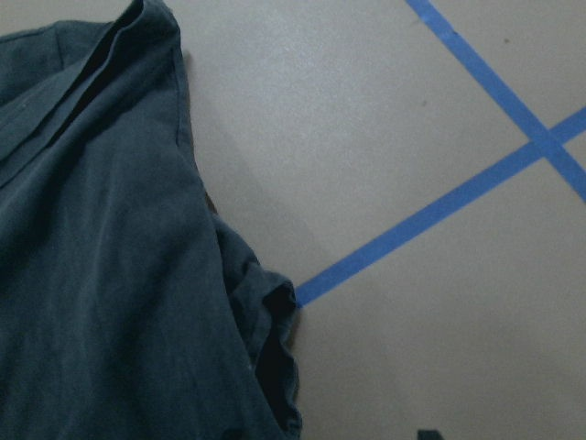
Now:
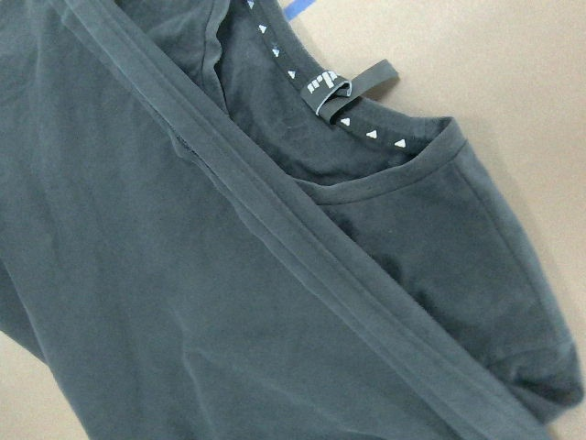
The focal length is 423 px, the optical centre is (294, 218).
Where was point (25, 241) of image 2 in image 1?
out of view
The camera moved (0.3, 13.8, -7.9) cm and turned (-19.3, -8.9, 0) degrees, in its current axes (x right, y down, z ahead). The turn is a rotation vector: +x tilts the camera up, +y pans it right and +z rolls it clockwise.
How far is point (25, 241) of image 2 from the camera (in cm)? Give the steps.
Same point in image 1: out of view, so can't triangulate
Depth by eye: about 36.7 cm
